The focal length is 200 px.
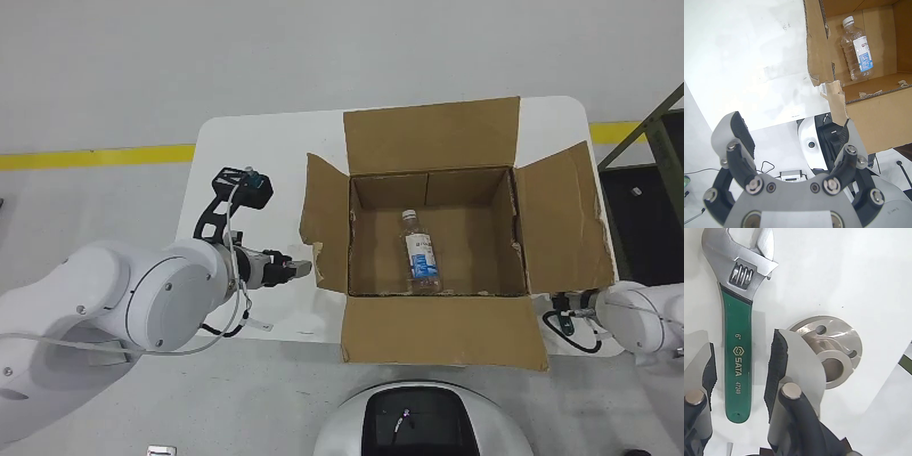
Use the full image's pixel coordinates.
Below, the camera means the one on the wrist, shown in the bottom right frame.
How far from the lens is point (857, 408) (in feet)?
0.608

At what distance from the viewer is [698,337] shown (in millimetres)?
130

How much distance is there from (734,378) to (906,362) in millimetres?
494

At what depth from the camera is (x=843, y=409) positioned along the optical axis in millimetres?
183

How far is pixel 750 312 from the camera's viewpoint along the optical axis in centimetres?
12.5

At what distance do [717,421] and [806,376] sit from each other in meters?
0.116

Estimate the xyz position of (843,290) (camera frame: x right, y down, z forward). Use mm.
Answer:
(27, -32, 136)

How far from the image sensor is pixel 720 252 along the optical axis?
4.10 inches

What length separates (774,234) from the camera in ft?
0.370

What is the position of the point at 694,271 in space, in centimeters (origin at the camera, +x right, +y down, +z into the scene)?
(-6.2, -4.3, 11.2)

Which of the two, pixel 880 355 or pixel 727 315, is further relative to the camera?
pixel 880 355

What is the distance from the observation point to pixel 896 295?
14.4cm

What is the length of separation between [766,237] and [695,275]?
0.157ft

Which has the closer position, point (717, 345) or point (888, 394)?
point (717, 345)

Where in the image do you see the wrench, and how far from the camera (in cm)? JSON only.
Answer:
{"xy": [736, 310], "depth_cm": 12.2}

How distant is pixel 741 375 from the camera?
143 millimetres

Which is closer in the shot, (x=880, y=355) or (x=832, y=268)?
(x=832, y=268)

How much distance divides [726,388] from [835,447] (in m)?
0.098
